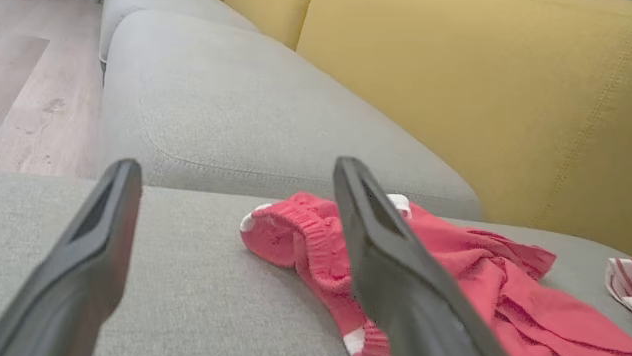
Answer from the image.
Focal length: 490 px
### Which lies at a shorter distance from the camera: pixel (91, 33) or pixel (237, 236)?
pixel (237, 236)

### Which lies at a shorter distance from the camera: pixel (567, 10) or pixel (597, 327)?
pixel (597, 327)

### Which lies at a shorter distance from the camera: pixel (340, 118) or pixel (135, 28)?
pixel (340, 118)

### Pixel (401, 55): more than 200 cm from the lens or not?
No

